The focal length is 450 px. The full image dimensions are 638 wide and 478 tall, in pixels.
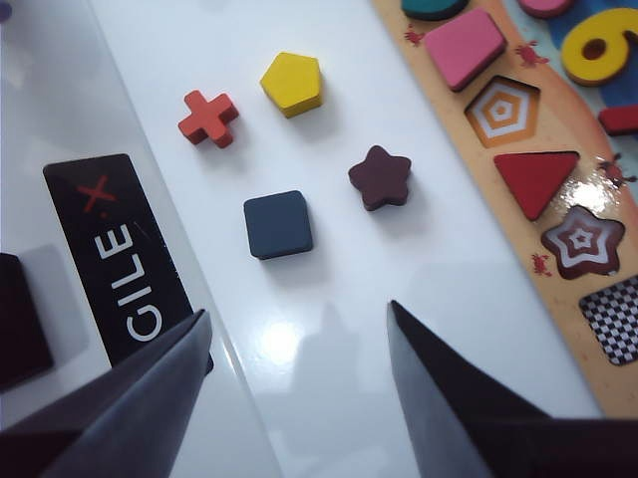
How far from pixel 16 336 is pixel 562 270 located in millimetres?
307

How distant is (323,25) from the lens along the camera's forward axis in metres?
0.276

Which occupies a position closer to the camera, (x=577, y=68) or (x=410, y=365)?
(x=410, y=365)

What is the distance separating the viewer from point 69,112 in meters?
0.323

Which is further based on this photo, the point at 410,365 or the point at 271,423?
the point at 271,423

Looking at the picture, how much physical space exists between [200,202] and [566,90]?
0.203 metres

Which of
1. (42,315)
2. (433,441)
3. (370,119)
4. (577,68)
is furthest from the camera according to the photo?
(42,315)

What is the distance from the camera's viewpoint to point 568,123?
223 mm

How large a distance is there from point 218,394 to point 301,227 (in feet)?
0.331

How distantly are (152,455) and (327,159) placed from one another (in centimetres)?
20.0

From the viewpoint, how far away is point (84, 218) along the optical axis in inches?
12.29

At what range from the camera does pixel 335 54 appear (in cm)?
27.2

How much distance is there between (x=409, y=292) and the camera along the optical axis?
24.1cm

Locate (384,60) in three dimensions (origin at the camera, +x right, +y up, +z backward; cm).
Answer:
(3.5, 10.4, -26.7)

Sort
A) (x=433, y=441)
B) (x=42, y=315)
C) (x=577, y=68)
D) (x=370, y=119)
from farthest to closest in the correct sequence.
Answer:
(x=42, y=315)
(x=370, y=119)
(x=577, y=68)
(x=433, y=441)

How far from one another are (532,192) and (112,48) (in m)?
0.268

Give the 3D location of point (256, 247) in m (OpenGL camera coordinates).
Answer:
(-0.036, -0.005, -0.242)

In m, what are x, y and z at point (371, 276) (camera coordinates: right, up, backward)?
(0.025, -0.021, -0.245)

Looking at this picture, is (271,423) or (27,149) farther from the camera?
(27,149)

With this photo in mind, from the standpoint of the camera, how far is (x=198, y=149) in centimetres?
27.2

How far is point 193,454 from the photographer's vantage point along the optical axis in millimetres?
242

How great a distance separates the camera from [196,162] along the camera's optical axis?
270mm

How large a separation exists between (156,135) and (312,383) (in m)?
0.173
